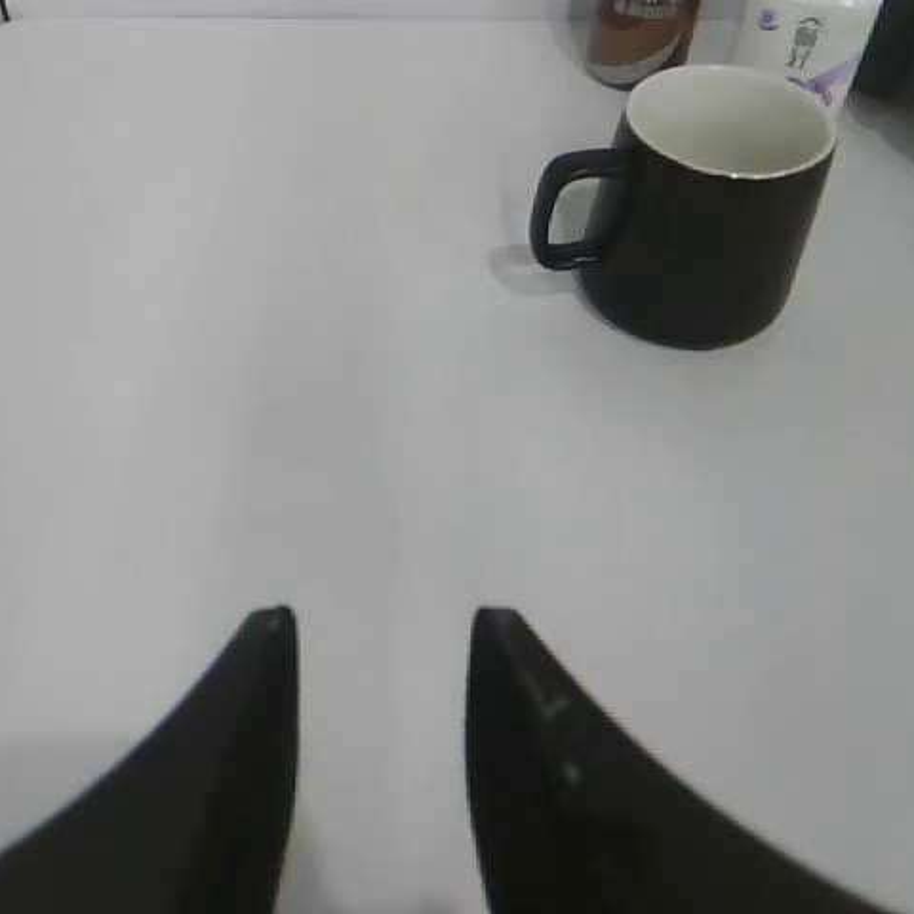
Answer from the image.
the black cup width estimate: 10.2 cm.
the black cup distance to camera: 35.5 cm.
